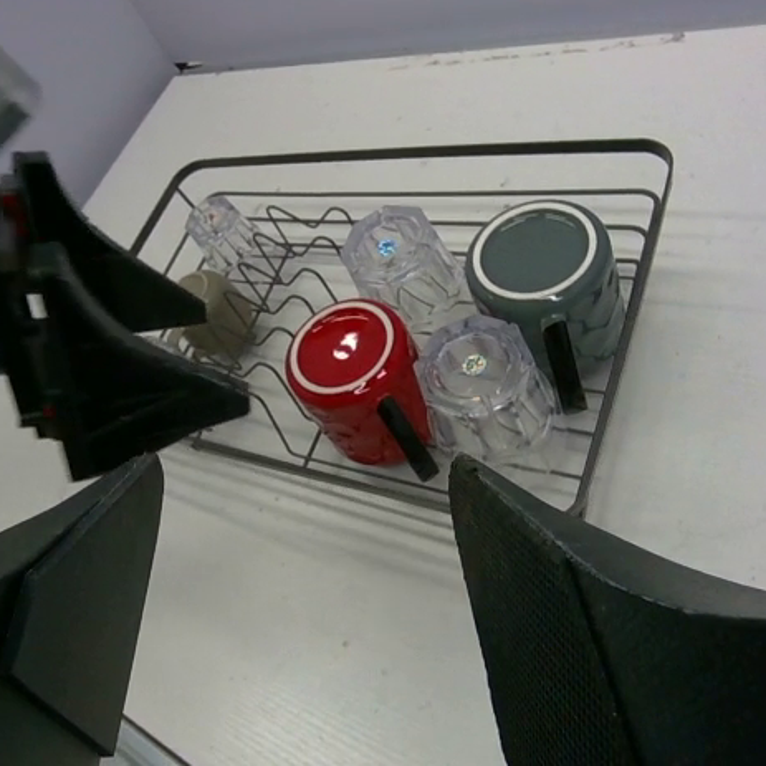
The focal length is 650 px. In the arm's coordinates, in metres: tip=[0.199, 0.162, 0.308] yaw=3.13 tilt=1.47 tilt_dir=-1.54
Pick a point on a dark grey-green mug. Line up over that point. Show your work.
Dark grey-green mug: pixel (543, 270)
Where the gripper would land: (530, 667)
Gap right in the image ≈ 0.062 m
Gap up in the image ≈ 0.190 m
Image right, in the arm's axes = (cos(yaw), sin(yaw)) = (cos(3.13), sin(3.13)) = (-1.000, 0.012)
Image up, in the arm's axes = (-sin(yaw), cos(yaw)) = (-0.012, -1.000)
Move = gap right * image right + gap up * image up = 0.062 * (-1.000, 0.012) + 0.190 * (-0.012, -1.000) = (-0.064, -0.189) m
New position = tip + move = (0.199, 0.162) + (-0.064, -0.189) = (0.135, -0.027) m
Length of the move = sqrt((-0.064)^2 + (-0.189)^2) = 0.200 m
Lined up before moving (within 0.02 m)? 0.200 >= 0.02, so no
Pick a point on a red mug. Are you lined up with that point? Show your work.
Red mug: pixel (351, 356)
Where the gripper would land: (530, 667)
Gap right in the image ≈ -0.058 m
Gap up in the image ≈ 0.165 m
Image right, in the arm's axes = (cos(yaw), sin(yaw)) = (cos(3.13), sin(3.13)) = (-1.000, 0.012)
Image up, in the arm's axes = (-sin(yaw), cos(yaw)) = (-0.012, -1.000)
Move = gap right * image right + gap up * image up = -0.058 * (-1.000, 0.012) + 0.165 * (-0.012, -1.000) = (0.056, -0.166) m
New position = tip + move = (0.199, 0.162) + (0.056, -0.166) = (0.255, -0.004) m
Length of the move = sqrt(0.056^2 + (-0.166)^2) = 0.175 m
Lined up (within 0.02 m)? 0.175 >= 0.02, so no
